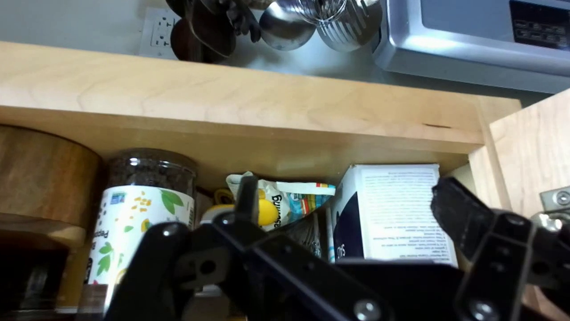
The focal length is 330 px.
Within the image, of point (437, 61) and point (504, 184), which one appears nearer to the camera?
point (504, 184)

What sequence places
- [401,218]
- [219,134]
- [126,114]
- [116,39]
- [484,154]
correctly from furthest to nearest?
[116,39] → [401,218] → [484,154] → [219,134] → [126,114]

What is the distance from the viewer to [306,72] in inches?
23.59

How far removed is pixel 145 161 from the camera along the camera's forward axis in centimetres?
23.8

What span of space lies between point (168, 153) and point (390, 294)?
198 millimetres

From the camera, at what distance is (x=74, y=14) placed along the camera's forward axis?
1.823ft

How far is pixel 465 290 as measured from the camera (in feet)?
0.246

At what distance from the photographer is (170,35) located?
1.732 ft

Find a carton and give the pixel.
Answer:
(400, 209)

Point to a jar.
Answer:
(147, 219)

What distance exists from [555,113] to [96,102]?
0.267m

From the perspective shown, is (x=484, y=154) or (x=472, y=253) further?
(x=484, y=154)

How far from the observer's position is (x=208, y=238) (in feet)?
0.368

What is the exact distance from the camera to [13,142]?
0.658 feet

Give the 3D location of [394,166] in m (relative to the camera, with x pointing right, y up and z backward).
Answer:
(0.089, -0.005, -0.270)

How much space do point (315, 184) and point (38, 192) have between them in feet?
0.658

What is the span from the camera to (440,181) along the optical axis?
155 mm

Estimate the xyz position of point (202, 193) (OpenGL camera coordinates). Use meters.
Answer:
(-0.085, -0.033, -0.329)

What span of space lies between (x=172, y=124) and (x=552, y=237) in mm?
188
